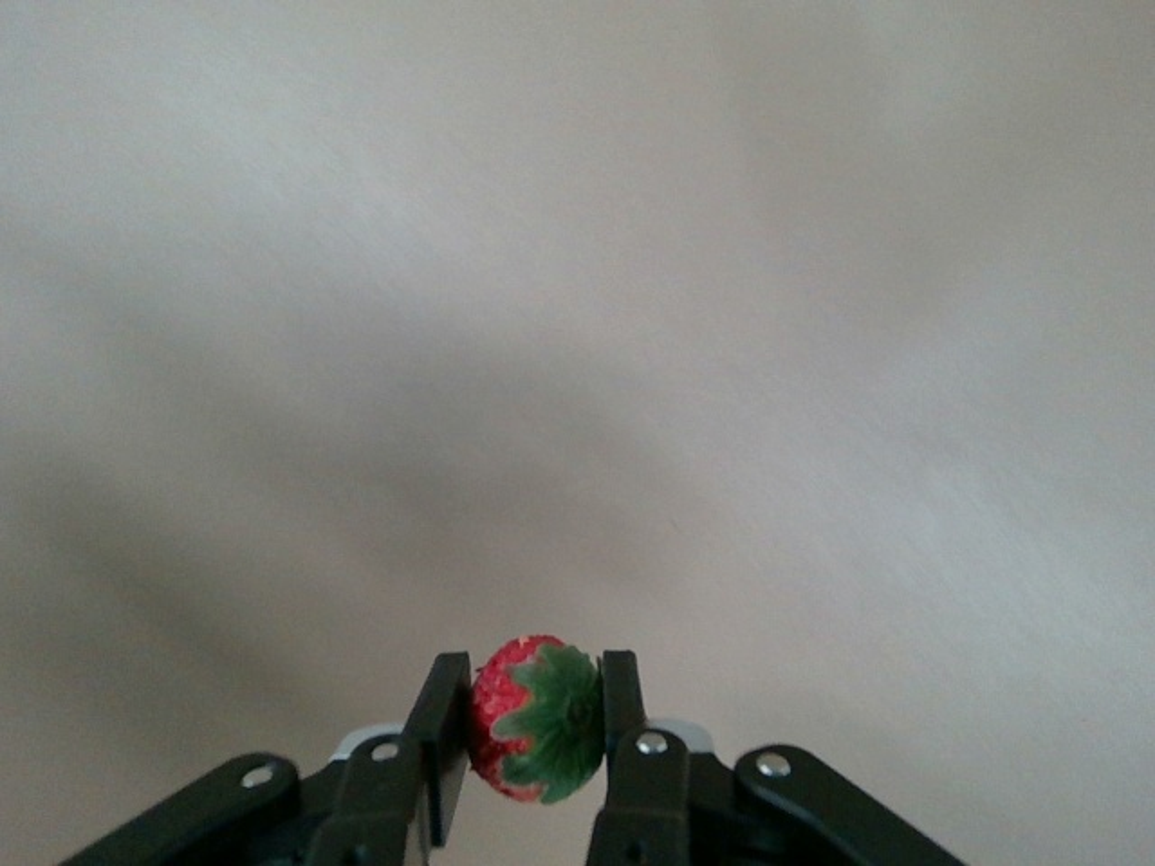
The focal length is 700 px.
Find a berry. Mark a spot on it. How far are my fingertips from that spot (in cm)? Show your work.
Where the fingertips would meet: pixel (536, 690), depth ≈ 16.4 cm
Berry: pixel (536, 720), depth ≈ 13.9 cm
Ahead = object depth - fingertip depth = 13.9 - 16.4 = -2.5 cm
Right of the fingertips ≈ 0.2 cm
Down from the fingertips ≈ -0.3 cm
Straight-line distance = √(ahead² + right² + down²) = √((-2.5)² + 0.2² + (-0.3)²) = 2.5 cm
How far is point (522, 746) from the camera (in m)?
0.14
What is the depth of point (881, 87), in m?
0.30
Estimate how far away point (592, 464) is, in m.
0.32
